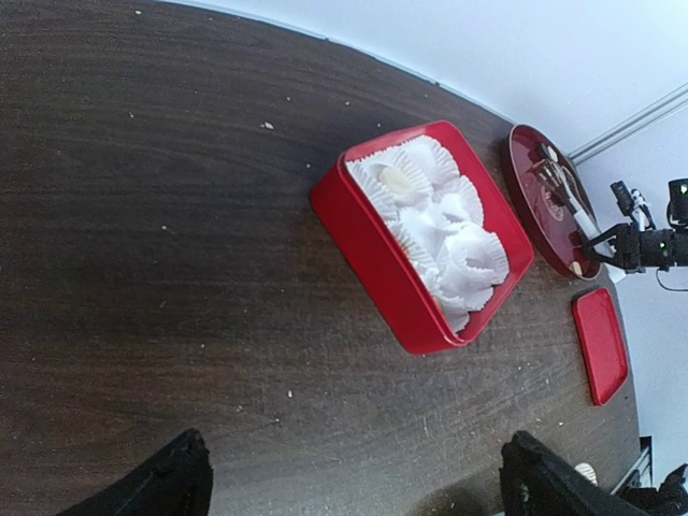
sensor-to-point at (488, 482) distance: 31.4 centimetres
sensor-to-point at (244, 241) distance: 27.0 centimetres
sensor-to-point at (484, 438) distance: 32.8 centimetres
